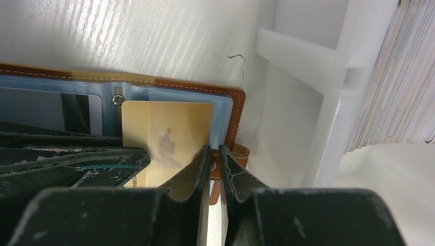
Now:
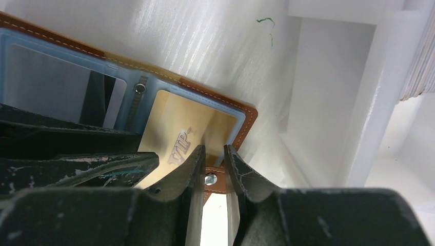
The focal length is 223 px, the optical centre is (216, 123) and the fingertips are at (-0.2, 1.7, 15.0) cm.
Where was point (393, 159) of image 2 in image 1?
[353, 177]
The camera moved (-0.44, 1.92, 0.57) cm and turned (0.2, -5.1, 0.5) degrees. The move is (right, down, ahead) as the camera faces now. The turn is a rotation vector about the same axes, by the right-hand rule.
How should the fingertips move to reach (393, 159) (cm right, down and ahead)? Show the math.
Match in image 1: (353, 177)
Lens distortion: small
Without the rotation = (353, 177) rotated by (-0.2, 5.1, -0.5) degrees = (383, 180)
Disparity in y = 180 − 159 = 21 px
Pixels from centre = 180 − 123 = 57 px
Depth = (focal length × move down − pixels from centre × move ahead) / disparity = (223 × 1.92 − 57 × 0.57) / 21 = (428.16 − 32.49) / 21 = 395.67 / 21 = 18.8 cm
Right of the camera ≈ 15.1 cm
Down from the camera ≈ 3.1 cm
From the fingertips = (right, down, depth) − fingertips = (15.1, 3.1, 18.8) − (-0.2, 1.7, 15.0) = (15.3, 1.4, 3.8) cm
Between the fingers? no
